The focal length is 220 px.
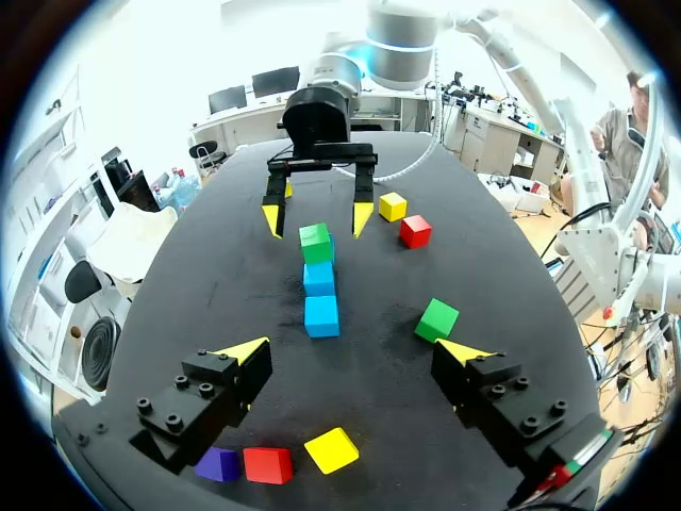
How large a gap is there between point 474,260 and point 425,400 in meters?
0.199

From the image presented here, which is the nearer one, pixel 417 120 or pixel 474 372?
pixel 474 372

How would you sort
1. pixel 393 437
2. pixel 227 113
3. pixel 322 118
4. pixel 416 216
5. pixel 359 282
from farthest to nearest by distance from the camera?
pixel 227 113, pixel 416 216, pixel 359 282, pixel 322 118, pixel 393 437

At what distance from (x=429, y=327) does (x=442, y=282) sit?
0.272 feet

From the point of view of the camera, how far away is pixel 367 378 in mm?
188

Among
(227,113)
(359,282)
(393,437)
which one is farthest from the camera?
(227,113)

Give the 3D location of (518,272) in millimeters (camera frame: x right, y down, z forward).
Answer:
(245, 17, 261)

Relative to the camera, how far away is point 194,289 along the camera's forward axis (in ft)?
0.849

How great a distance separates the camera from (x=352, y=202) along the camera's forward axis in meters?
0.376

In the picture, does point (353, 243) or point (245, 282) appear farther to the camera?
point (353, 243)

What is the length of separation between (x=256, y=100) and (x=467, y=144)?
2.569 m

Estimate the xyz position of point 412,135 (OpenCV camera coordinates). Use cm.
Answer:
(20.6, -41.8, 65.1)

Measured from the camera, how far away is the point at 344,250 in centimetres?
29.9

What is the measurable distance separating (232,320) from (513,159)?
2.353 meters

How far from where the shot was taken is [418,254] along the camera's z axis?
11.40 inches

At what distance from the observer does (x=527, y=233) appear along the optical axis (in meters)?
1.476

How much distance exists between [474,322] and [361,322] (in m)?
0.128

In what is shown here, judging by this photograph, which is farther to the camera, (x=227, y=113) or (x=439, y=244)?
(x=227, y=113)

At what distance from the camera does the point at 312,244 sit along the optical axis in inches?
8.76

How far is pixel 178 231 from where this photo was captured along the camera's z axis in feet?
1.154

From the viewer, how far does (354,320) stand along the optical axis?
0.230 metres

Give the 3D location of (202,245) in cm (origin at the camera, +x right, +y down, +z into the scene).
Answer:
(-25.1, -2.5, 31.9)
